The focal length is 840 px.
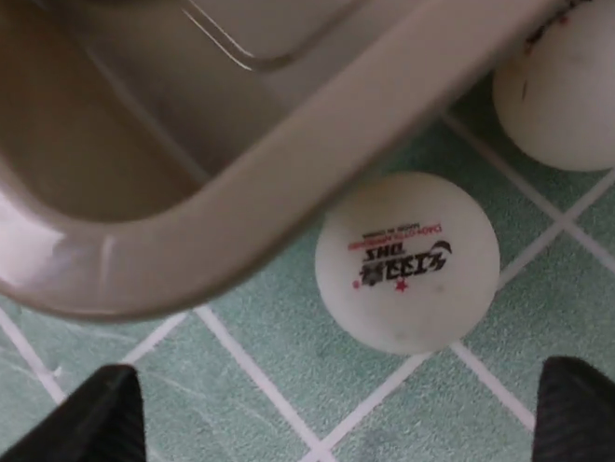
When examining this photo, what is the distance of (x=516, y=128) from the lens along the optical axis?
0.16m

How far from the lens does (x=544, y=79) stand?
0.499ft

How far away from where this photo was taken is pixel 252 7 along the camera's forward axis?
201 millimetres

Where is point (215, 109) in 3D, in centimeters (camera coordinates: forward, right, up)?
(19.3, -2.1, 2.8)

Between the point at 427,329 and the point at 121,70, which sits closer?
the point at 427,329

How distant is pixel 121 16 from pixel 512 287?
0.11 meters

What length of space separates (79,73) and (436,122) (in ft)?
0.27

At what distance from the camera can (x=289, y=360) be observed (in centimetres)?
17.4

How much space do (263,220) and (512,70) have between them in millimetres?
84

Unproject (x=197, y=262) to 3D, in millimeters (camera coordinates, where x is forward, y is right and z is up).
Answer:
(91, -12, -3)

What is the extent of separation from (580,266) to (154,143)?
95mm

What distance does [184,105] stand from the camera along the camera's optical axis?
7.66 inches

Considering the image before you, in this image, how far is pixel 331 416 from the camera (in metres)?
0.17

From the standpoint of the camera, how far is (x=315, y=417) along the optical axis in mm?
169

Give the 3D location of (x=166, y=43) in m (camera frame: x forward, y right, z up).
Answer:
(0.201, -0.034, 0.045)

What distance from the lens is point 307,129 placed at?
0.306 ft

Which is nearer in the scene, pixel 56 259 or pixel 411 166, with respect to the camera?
pixel 56 259

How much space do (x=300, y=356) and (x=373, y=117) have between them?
0.296 feet

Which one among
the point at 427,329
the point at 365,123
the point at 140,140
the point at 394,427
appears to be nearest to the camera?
the point at 365,123

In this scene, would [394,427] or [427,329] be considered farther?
[394,427]

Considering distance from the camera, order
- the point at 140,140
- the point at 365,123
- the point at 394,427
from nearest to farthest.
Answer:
the point at 365,123, the point at 394,427, the point at 140,140

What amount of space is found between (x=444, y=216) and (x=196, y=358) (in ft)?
0.22

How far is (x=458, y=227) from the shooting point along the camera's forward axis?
139 millimetres
